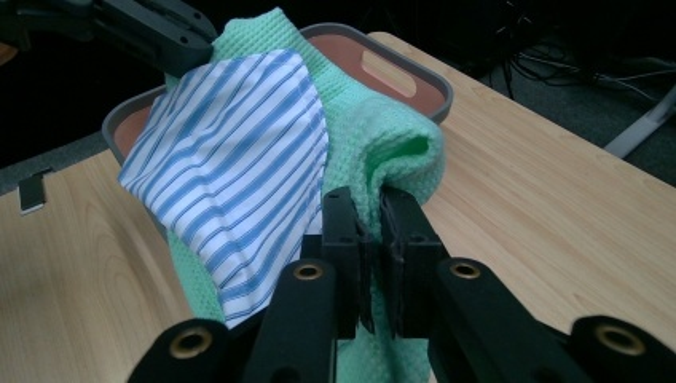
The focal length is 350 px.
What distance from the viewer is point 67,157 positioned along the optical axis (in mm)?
1369

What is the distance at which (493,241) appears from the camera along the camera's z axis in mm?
316

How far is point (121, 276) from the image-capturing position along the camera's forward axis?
0.30 metres

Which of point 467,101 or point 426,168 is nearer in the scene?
point 426,168

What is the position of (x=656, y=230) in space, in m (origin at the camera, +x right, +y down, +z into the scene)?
(0.297, 0.037, 0.321)

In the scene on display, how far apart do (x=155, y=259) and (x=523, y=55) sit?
6.256ft

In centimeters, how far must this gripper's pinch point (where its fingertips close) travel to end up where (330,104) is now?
5.4

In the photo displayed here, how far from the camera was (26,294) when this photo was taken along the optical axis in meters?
0.29

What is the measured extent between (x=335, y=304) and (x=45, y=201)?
417 millimetres

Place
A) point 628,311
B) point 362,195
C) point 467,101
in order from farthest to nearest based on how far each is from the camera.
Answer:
point 467,101 → point 628,311 → point 362,195

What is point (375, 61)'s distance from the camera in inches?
15.26

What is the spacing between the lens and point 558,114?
1436 millimetres

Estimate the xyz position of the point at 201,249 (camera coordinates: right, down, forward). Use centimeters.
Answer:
(-4.6, 2.0, 11.8)

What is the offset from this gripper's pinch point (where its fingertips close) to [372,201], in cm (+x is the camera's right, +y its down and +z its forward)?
(0.1, -0.4, -1.7)

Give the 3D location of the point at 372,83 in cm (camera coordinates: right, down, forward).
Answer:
(4.0, -12.2, 39.4)

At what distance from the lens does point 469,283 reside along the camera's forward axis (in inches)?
2.52

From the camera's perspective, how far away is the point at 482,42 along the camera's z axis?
4.751 ft

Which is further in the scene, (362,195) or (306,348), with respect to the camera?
(362,195)

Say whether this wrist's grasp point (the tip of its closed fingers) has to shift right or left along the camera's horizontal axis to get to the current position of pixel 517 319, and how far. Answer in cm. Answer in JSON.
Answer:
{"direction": "right", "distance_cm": 2.0}

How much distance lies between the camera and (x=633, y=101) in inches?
57.98

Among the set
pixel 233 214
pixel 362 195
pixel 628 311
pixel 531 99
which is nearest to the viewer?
pixel 362 195

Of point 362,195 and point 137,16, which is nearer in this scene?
point 362,195

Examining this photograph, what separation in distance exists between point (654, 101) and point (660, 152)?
0.987 ft

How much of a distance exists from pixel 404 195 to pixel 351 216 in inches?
0.69

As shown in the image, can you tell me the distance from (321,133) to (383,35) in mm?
483

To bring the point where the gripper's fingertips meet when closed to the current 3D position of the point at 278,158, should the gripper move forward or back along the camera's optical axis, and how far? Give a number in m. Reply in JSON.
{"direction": "forward", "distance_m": 0.021}

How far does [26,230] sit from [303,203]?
0.36 m
